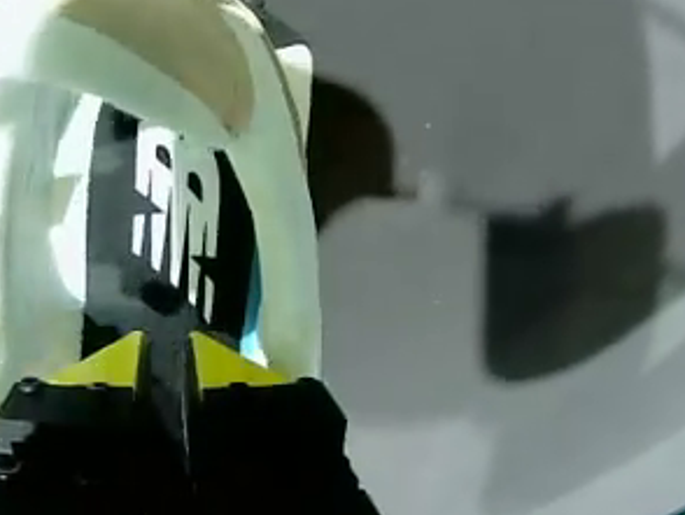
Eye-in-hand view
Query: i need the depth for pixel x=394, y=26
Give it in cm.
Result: About 16.6cm.
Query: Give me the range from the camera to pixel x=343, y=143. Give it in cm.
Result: About 17.7cm.
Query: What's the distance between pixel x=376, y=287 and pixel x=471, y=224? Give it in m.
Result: About 0.046m.
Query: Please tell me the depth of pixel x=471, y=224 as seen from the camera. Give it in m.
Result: About 0.198m.
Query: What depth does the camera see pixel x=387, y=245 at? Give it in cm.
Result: About 19.4cm.
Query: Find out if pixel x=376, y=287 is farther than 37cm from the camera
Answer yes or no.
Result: No.
